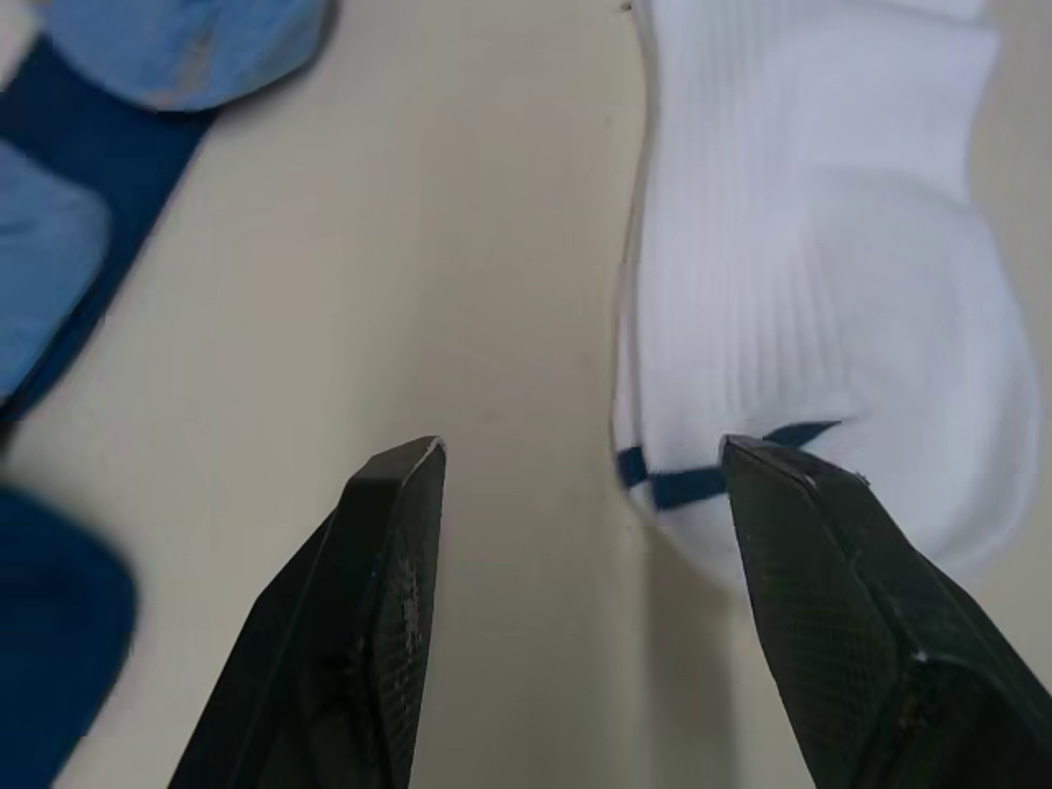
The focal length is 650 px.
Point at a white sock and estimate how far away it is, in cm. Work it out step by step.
Position in the image: (816, 283)
Endpoints: (625, 295), (1010, 295)
Size in the image = 1010 - 625 = 385 px
Actual size ≈ 8.3 cm
Depth = focal length * actual size / size in the image = 650 * 8.3 / 385 = 14.0 cm
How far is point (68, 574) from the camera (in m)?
0.139
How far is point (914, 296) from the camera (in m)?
0.142
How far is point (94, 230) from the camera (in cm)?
17.1
